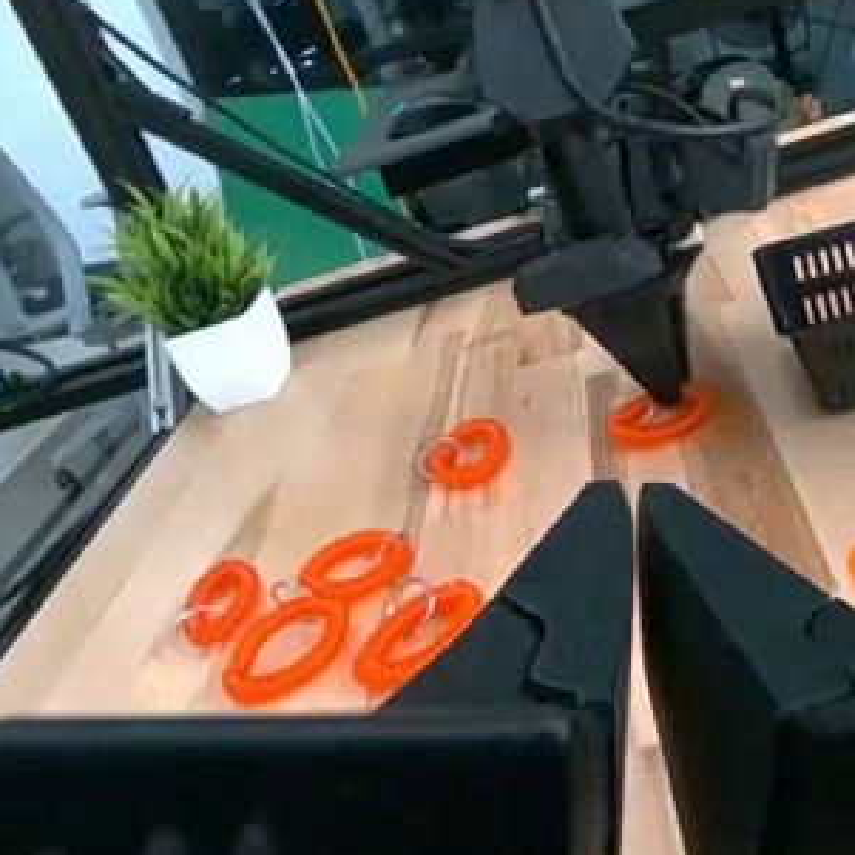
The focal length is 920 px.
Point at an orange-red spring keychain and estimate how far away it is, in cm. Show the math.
Position in the image: (478, 438)
Edges: (428, 476), (506, 436)
Size in the image = √((506 - 428)² + (476 - 436)²) = 88 px
Physical size ≈ 4.7 cm
Distance = focal length · physical size / size in the image = 920 · 4.7 / 88 = 49.1 cm
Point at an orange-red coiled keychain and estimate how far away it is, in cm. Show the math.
Position in the image: (228, 586)
Edges: (185, 642), (249, 566)
Size in the image = √((249 - 185)² + (642 - 566)²) = 99 px
Physical size ≈ 4.7 cm
Distance = focal length · physical size / size in the image = 920 · 4.7 / 99 = 43.7 cm
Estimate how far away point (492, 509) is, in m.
0.454
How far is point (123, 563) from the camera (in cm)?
52.2
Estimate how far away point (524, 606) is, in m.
0.072
